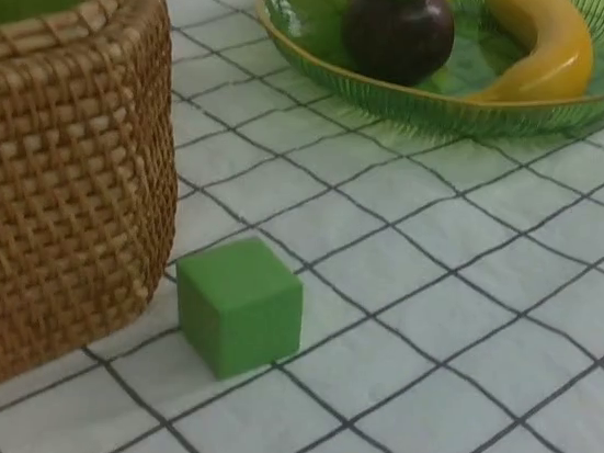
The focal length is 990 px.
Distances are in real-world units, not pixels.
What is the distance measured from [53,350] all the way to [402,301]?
0.444ft

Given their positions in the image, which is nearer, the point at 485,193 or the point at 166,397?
the point at 166,397

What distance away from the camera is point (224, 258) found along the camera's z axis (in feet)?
1.197

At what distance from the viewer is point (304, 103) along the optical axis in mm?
542

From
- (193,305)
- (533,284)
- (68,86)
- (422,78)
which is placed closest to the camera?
(68,86)

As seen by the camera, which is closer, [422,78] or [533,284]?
[533,284]

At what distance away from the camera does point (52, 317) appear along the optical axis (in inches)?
14.06

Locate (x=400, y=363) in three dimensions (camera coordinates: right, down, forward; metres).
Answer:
(0.037, 0.052, 0.369)

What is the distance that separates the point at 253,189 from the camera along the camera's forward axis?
1.533 ft

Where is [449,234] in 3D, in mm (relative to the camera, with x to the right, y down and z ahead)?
(67, 3, 441)

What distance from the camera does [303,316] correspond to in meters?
0.391

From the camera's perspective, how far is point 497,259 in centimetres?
42.9

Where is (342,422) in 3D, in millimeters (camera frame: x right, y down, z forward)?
(14, 69, 344)

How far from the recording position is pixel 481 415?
1.142 feet

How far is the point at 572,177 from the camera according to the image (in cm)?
48.7

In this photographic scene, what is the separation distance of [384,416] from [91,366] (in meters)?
0.107

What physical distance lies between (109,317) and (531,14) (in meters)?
0.333

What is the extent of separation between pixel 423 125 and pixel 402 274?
121 mm

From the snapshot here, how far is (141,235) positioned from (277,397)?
0.078 m

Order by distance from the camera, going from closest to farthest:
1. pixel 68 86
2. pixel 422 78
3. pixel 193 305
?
1. pixel 68 86
2. pixel 193 305
3. pixel 422 78

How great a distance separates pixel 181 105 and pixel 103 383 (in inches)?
8.41

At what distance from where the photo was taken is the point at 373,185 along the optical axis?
469 millimetres

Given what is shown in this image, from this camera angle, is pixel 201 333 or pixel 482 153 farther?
pixel 482 153
